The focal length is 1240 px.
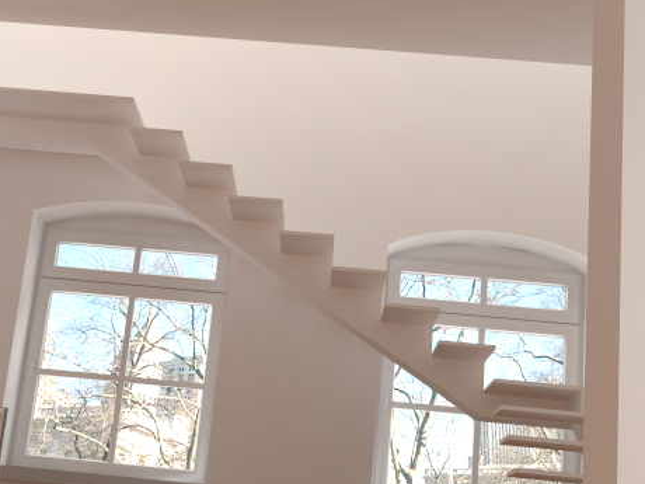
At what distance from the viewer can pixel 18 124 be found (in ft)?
24.3

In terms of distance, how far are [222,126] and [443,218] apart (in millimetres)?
1556

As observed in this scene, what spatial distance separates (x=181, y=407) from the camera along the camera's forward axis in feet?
32.0

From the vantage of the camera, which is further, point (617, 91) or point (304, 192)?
point (304, 192)

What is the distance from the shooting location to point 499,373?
9.83 meters

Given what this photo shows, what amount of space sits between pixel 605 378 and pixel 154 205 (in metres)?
4.56

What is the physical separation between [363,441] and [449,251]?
144 cm

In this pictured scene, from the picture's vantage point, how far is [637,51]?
400 centimetres

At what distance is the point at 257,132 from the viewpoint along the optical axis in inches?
319

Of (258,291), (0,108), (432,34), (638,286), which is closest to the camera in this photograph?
(638,286)

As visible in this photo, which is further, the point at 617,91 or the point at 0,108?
the point at 0,108

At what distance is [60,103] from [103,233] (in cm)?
140

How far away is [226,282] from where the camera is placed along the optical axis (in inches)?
322

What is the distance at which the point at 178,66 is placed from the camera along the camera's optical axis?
8.21m

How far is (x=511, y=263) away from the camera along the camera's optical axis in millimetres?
8251

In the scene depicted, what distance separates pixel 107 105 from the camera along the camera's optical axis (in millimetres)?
7084

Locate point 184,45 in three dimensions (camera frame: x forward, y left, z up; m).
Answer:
(8.25, 0.93, 1.32)

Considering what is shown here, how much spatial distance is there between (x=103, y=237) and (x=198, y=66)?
131 centimetres

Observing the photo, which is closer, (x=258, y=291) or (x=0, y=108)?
(x=0, y=108)

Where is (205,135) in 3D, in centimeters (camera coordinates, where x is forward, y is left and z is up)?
(810, 77, 70)

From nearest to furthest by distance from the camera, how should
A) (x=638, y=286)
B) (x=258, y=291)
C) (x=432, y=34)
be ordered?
(x=638, y=286), (x=432, y=34), (x=258, y=291)

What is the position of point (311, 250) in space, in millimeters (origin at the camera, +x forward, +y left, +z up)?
(7078, 61, -46)

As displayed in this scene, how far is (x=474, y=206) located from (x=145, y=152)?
2154mm
